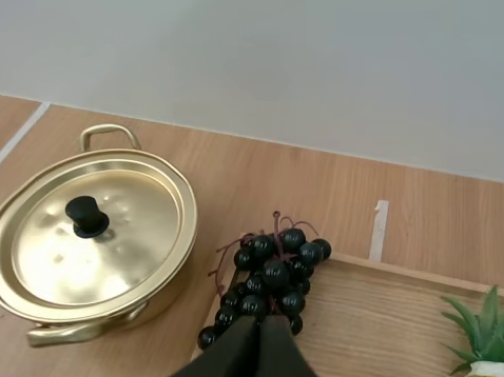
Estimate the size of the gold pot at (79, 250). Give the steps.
Real span: about 16.4 cm
Edges: (17, 314), (178, 172)
Span in pixels = sqrt((178 - 17)^2 + (314 - 172)^2) = 215 px
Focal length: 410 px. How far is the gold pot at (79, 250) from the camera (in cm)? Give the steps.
Distance = focal length * real span / span in pixels = 410 * 16.4 / 215 = 31.3 cm
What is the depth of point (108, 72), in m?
0.46
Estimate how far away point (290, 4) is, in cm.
35.0
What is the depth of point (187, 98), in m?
0.47
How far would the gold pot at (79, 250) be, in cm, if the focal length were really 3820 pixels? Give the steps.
Distance = focal length * real span / span in pixels = 3820 * 16.4 / 215 = 291.4 cm
